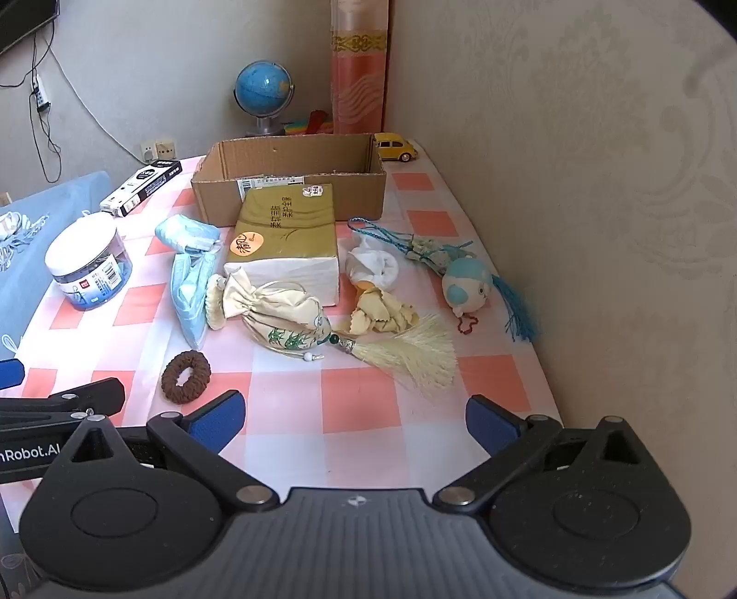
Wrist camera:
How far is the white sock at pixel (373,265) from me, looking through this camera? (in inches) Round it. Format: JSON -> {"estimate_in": 12}
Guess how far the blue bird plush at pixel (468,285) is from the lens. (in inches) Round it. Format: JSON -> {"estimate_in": 11}
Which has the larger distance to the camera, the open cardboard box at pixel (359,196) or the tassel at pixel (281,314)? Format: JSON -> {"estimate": "open cardboard box"}
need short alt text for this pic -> A robot gripper faces a table holding an open cardboard box, a tissue pack, tasselled pouches and other small items.
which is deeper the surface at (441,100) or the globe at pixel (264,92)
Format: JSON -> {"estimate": "globe at pixel (264,92)"}
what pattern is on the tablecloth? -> It has a checked pattern in pinkish-red and white.
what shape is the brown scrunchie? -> round ring
